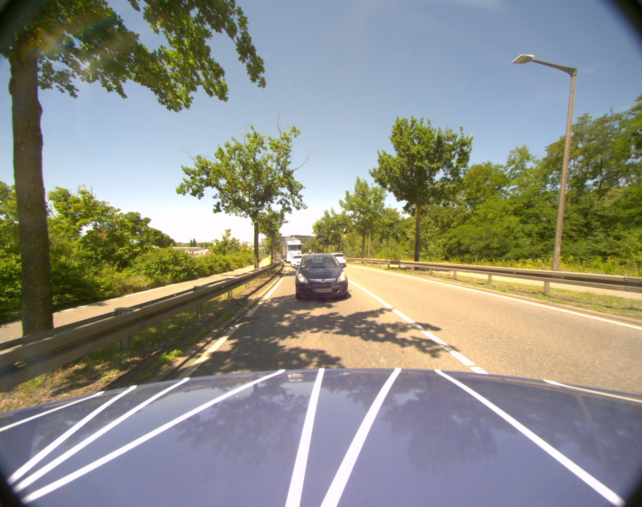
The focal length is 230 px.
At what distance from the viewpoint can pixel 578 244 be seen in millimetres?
15280

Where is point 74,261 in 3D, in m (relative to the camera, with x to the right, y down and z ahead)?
(-7.45, 0.17, 6.79)

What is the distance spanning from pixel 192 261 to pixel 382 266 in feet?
55.6

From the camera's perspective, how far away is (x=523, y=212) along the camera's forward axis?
2033 cm

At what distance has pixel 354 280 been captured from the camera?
1274 cm

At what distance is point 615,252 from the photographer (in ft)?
39.9

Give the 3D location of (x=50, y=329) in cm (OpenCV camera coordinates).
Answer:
(-565, 152, 469)

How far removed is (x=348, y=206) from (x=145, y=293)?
74.8 ft

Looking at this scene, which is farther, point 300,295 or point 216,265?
point 216,265

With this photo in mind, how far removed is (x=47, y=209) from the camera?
8480 millimetres

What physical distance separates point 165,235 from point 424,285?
837 inches

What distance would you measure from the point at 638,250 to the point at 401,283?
12.4 metres

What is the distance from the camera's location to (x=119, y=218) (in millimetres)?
9867

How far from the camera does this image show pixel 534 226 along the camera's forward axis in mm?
18593

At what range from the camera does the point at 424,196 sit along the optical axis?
48.5 ft

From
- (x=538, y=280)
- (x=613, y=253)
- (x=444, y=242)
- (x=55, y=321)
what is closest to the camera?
(x=55, y=321)

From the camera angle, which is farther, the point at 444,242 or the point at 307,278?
the point at 444,242

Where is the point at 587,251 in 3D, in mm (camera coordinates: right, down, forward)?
(18786, -294, 15948)

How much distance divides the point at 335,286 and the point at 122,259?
9.15 meters

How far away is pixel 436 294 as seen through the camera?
26.2 feet

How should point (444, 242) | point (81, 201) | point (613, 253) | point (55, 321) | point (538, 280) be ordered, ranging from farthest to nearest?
point (444, 242) → point (613, 253) → point (81, 201) → point (538, 280) → point (55, 321)

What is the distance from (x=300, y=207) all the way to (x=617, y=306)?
1456 cm

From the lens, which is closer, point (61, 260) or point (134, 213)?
point (61, 260)
